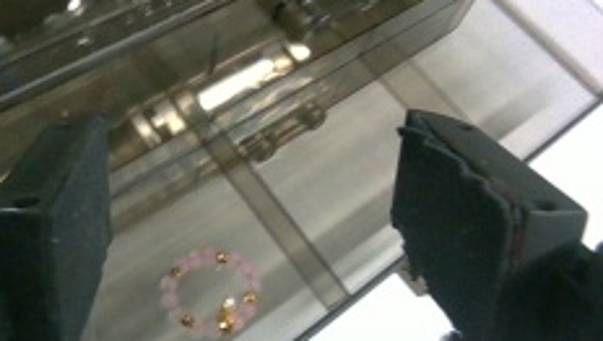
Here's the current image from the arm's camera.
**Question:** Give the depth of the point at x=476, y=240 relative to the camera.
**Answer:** Approximately 87 millimeters

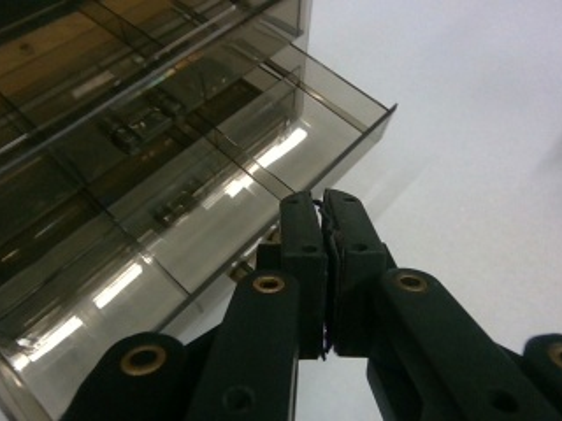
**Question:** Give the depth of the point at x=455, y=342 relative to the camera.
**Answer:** Approximately 58 millimeters

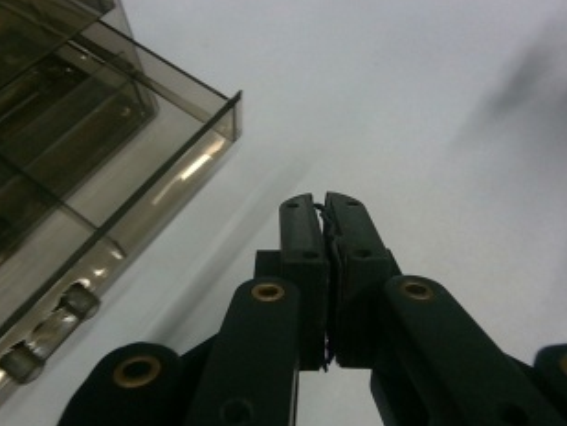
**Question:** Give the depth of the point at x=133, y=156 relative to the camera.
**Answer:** Approximately 225 millimeters

